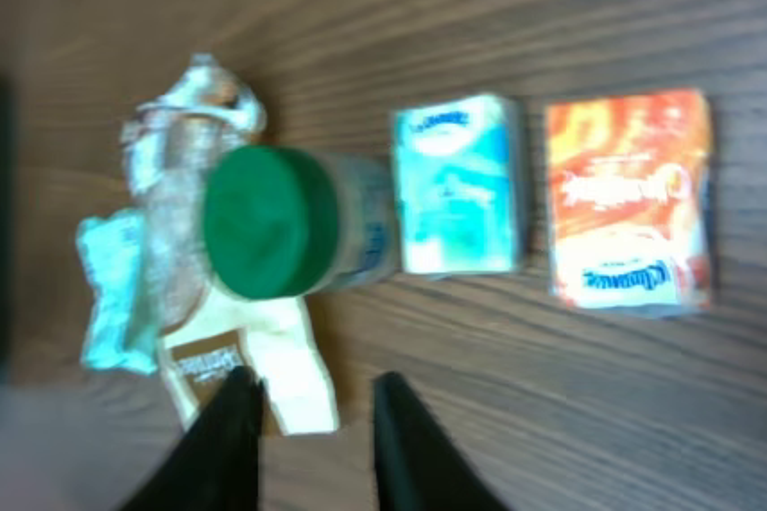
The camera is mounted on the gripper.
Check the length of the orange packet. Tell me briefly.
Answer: 74 millimeters end to end.
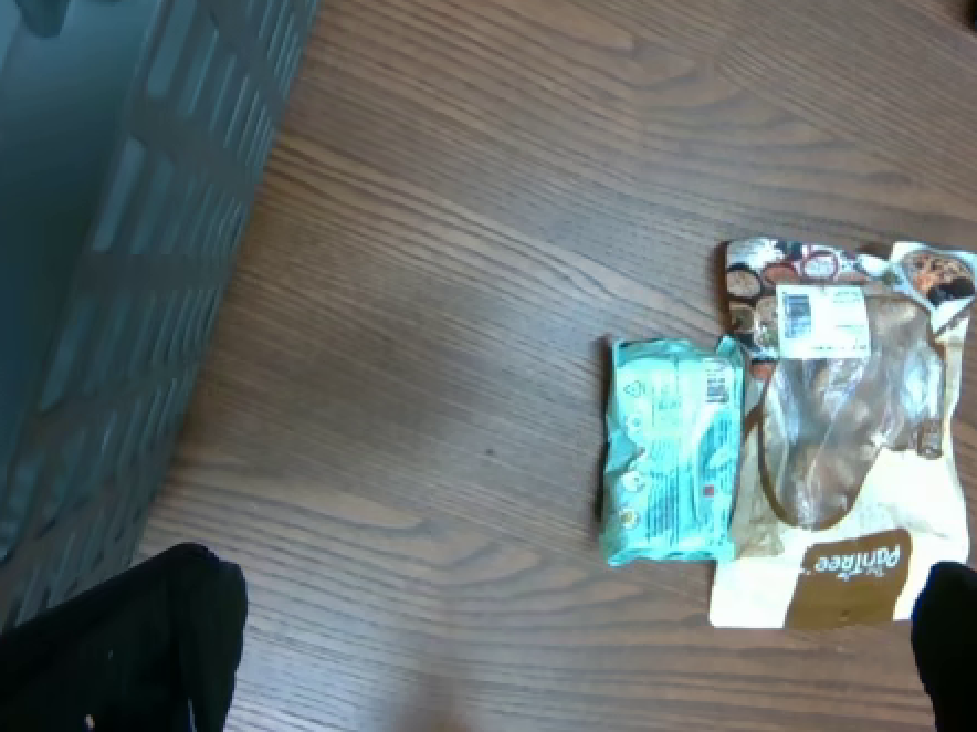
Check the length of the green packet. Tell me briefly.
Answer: 114 millimeters end to end.
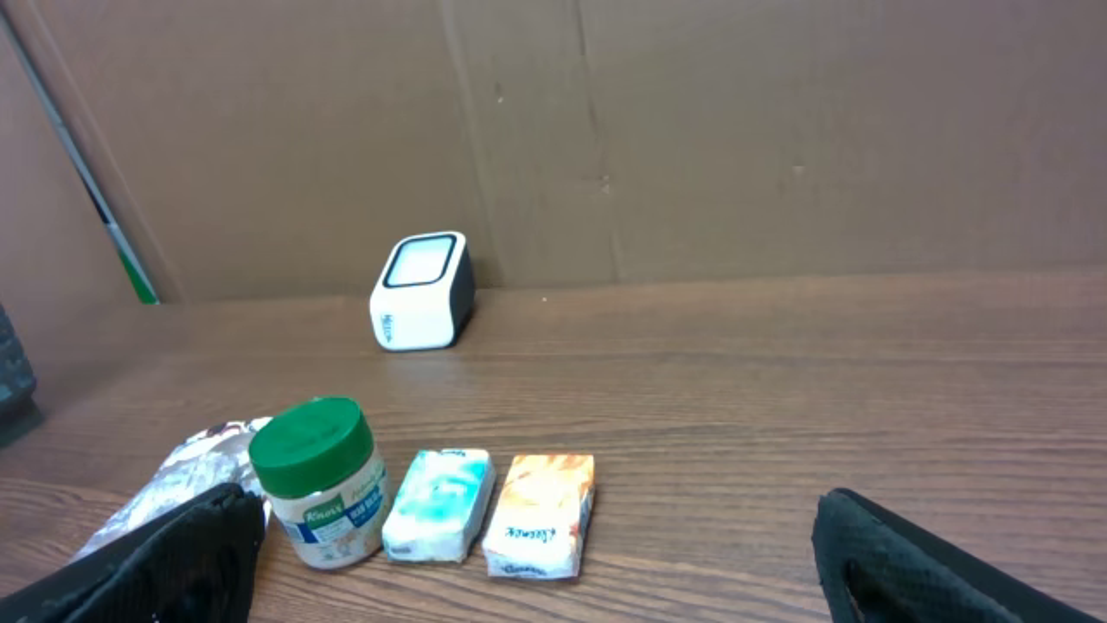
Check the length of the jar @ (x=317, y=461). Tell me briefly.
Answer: 99 millimeters end to end.
